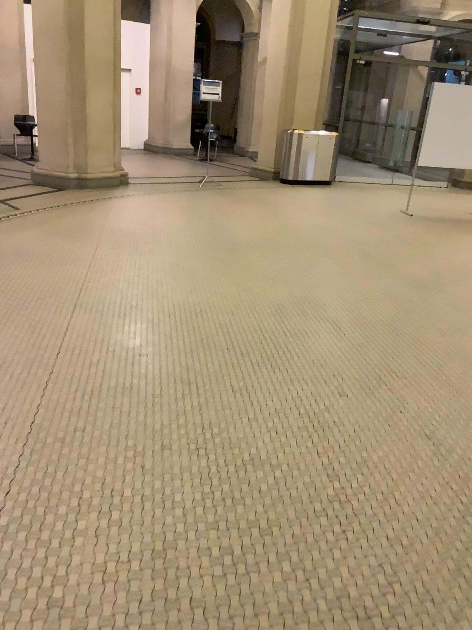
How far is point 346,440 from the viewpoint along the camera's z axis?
250 cm

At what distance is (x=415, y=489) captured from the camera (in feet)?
7.27

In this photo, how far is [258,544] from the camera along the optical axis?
6.14 ft

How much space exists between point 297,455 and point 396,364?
1.24 meters

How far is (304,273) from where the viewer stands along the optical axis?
489 centimetres

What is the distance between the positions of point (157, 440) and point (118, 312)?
1.53m

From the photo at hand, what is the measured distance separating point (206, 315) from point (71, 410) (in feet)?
4.84

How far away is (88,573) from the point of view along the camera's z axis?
1701 mm

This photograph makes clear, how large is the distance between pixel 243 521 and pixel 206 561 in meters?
0.23

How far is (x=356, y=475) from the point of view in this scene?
227cm

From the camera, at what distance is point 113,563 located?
174 cm

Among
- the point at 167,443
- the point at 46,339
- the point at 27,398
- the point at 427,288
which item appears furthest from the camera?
the point at 427,288

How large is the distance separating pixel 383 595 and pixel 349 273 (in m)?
3.57

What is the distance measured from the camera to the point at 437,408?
9.33 feet

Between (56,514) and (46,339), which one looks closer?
(56,514)

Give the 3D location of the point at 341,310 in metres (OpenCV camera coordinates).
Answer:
(0.84, 0.02, 4.12)

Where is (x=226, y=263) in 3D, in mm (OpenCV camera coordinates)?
(-85, -426, 4973)

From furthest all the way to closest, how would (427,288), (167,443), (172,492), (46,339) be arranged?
1. (427,288)
2. (46,339)
3. (167,443)
4. (172,492)

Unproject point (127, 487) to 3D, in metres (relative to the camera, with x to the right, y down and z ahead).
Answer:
(-0.43, 0.71, 2.08)

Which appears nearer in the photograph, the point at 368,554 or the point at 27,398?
the point at 368,554

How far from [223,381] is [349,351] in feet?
3.12

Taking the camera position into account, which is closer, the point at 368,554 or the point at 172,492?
the point at 368,554

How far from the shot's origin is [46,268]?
4480 millimetres
